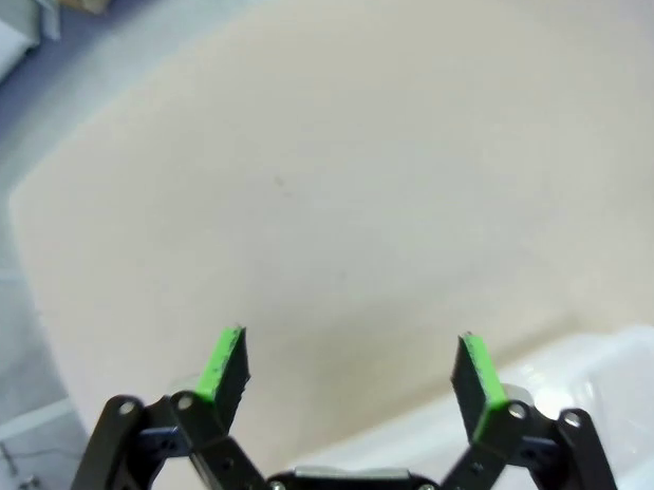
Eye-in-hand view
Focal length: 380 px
camera range to the surface at column 547, row 429: 8 cm
the surface at column 653, row 135 → the surface at column 445, row 111 length: 22 cm
lens-to-surface at column 637, row 156 distance: 26 cm
